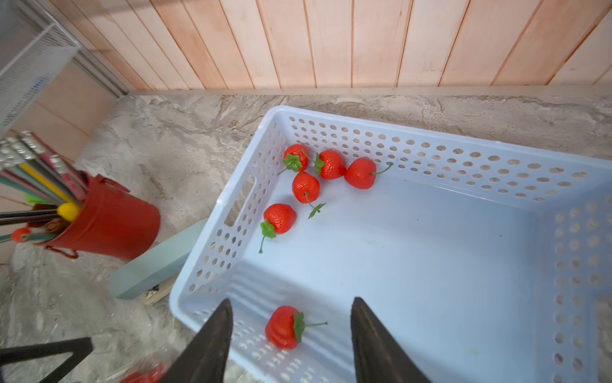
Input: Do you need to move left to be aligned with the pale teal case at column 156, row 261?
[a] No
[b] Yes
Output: b
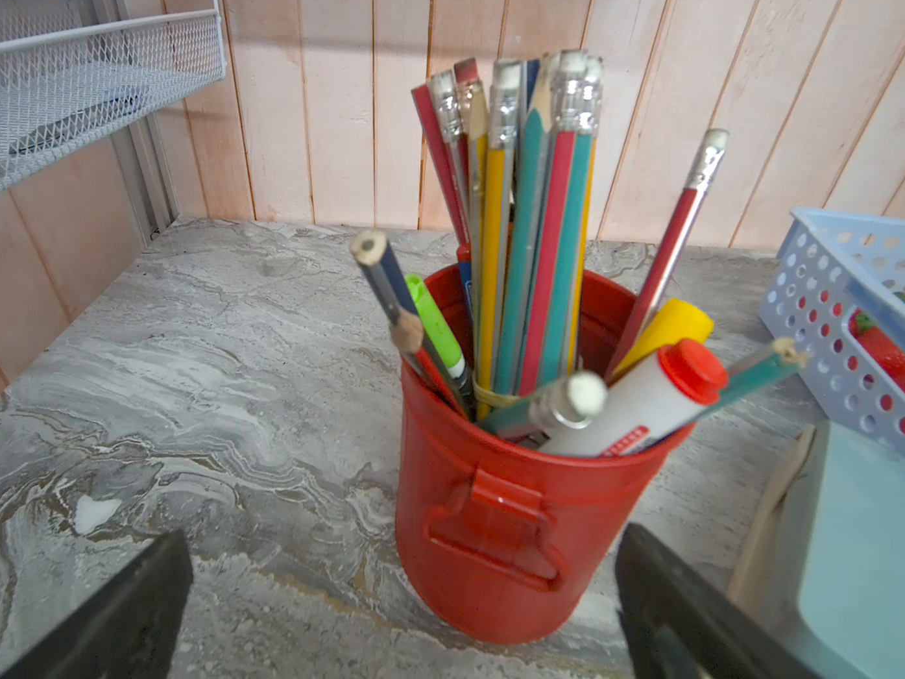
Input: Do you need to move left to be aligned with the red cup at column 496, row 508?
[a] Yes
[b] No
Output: b
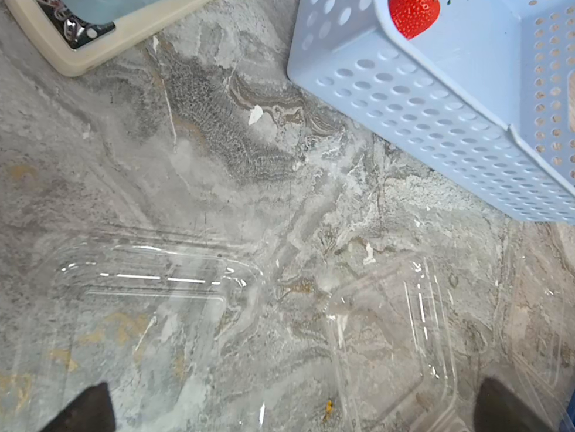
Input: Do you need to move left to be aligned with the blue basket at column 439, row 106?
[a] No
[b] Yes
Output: a
